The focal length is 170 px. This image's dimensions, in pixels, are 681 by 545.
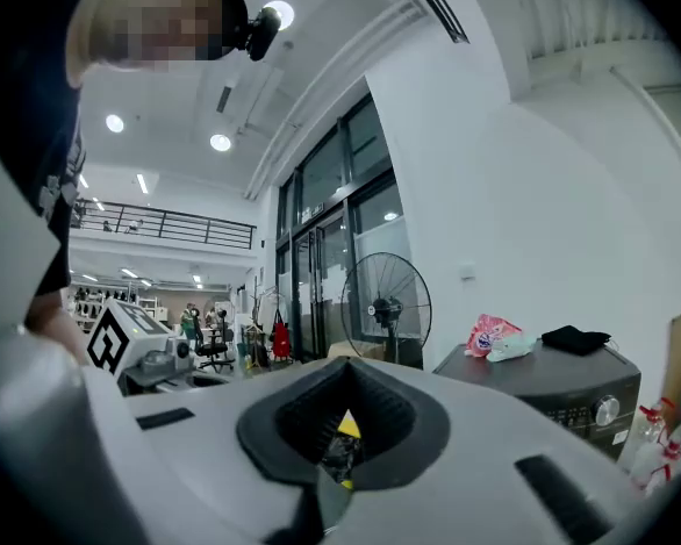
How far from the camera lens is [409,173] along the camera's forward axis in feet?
4.469

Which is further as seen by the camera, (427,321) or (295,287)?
(295,287)

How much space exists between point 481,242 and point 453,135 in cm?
91.8

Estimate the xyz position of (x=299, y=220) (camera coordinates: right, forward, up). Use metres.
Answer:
(-0.886, 3.631, 1.119)

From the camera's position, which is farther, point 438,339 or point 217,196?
point 217,196

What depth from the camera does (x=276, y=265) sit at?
166.08 inches

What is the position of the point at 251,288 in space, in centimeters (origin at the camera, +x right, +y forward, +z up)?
(-245.5, 456.1, -44.9)

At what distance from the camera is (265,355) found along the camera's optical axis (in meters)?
2.929

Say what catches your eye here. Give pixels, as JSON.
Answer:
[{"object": "machine", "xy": [565, 385]}]

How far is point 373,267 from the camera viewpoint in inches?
76.10

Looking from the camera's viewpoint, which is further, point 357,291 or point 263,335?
point 263,335

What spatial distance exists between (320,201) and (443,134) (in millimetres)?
2431

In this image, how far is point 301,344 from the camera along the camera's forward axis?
3.113m

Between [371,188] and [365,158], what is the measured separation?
71.1 cm

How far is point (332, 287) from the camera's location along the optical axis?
2.625 metres

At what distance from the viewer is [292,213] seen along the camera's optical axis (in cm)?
377.5

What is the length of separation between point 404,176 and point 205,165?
17.544 ft

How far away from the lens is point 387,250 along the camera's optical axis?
1952 millimetres
